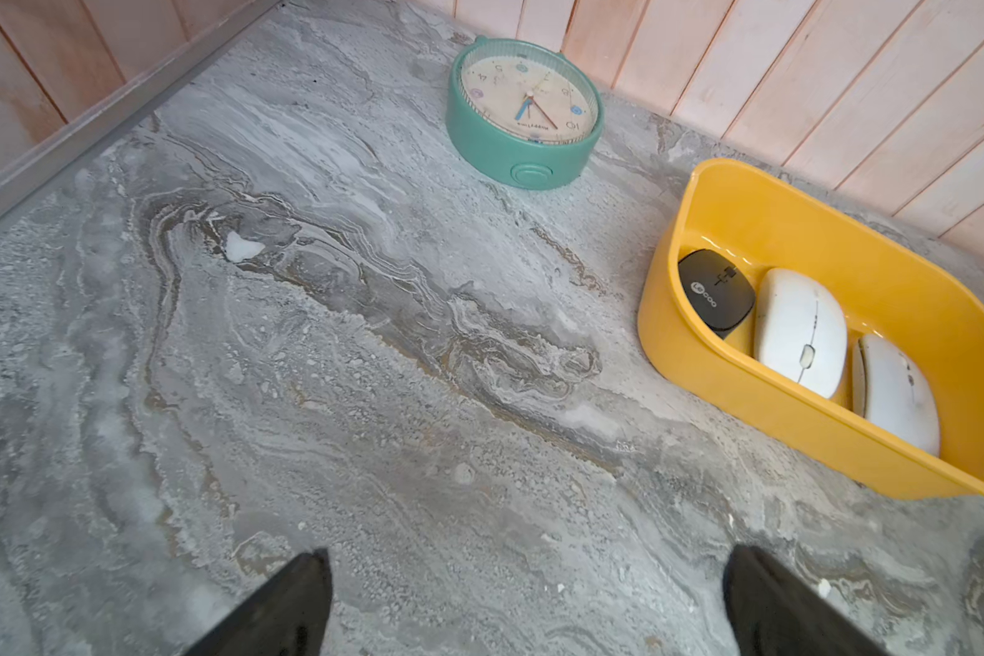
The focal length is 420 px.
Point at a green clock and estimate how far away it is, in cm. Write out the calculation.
Pixel: (524, 105)
Opposite edges: (449, 85), (594, 143)
Span in pixels = √((594 − 449)² + (143 − 85)²) = 156 px
Actual span ≈ 11.3 cm
Depth = focal length × actual span ÷ span in pixels = 420 × 11.3 ÷ 156 = 30.4 cm
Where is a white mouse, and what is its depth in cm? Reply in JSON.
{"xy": [798, 313], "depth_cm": 28.2}
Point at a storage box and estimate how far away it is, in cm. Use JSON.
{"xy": [745, 216], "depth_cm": 31.7}
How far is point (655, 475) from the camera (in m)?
0.243
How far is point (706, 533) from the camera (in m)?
0.234
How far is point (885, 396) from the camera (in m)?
0.273
